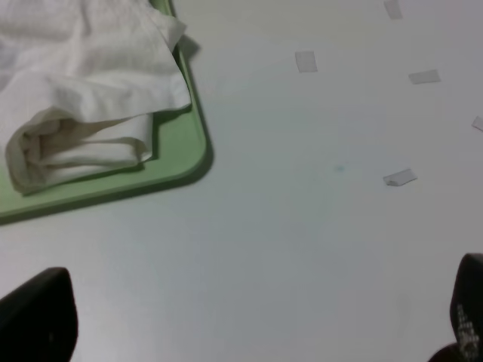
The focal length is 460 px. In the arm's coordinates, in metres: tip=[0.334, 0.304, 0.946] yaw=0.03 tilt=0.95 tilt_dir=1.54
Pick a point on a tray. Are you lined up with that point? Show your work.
Tray: at (180, 162)
Spot straight below the gripper: below the image
Gap right in the image ≈ -0.043 m
Gap up in the image ≈ 0.191 m
Image right, in the arm's axes = (cos(yaw), sin(yaw)) = (cos(0.03), sin(0.03)) = (1.000, 0.030)
Image up, in the arm's axes = (-sin(yaw), cos(yaw)) = (-0.030, 1.000)
Move = gap right * image right + gap up * image up = -0.043 * (1.000, 0.030) + 0.191 * (-0.030, 1.000) = (-0.049, 0.190) m
Target = tip + move = (0.334, 0.304) + (-0.049, 0.190) = (0.285, 0.494) m
Length of the move = sqrt((-0.049)^2 + 0.190^2) = 0.196 m
Lined up (within 0.02 m)? 0.196 >= 0.02, so no
